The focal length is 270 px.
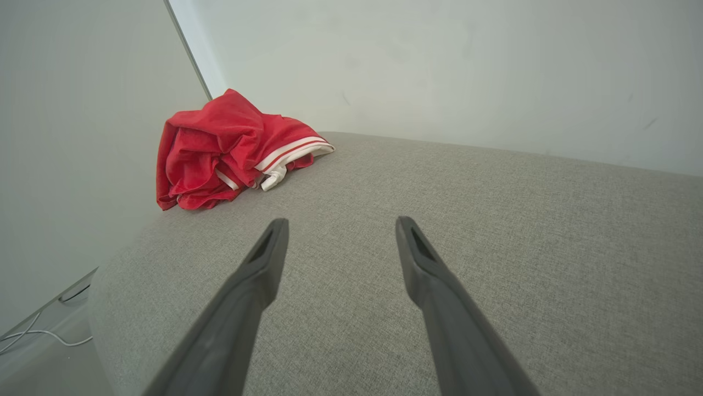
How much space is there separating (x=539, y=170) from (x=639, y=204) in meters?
0.090

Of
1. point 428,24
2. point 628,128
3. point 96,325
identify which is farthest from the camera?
point 428,24

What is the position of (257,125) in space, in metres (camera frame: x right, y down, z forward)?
(-0.128, -0.097, 0.367)

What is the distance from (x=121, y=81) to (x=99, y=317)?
757 millimetres

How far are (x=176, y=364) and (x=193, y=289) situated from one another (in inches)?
9.65

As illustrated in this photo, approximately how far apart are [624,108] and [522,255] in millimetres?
340

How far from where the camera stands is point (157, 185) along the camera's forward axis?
0.426m

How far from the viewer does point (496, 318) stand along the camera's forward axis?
0.548ft

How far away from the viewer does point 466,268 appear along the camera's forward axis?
7.83 inches

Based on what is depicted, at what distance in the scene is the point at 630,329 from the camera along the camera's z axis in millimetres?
143

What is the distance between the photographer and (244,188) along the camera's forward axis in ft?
1.286

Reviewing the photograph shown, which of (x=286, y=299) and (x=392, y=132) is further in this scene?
(x=392, y=132)

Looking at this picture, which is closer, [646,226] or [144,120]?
[646,226]

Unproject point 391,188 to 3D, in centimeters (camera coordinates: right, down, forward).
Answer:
(4.5, -0.9, 30.3)

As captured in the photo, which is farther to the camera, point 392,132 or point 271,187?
point 392,132

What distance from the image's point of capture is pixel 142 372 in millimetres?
210

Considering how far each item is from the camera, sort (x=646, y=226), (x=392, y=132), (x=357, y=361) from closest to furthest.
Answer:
(x=357, y=361) → (x=646, y=226) → (x=392, y=132)

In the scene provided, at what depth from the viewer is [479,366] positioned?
56mm

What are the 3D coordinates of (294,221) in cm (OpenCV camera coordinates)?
(-6.3, 2.8, 29.5)

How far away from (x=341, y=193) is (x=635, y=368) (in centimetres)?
26.3

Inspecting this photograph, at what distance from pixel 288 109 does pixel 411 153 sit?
543 millimetres

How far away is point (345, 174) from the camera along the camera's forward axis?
13.92 inches

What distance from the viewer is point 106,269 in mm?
351
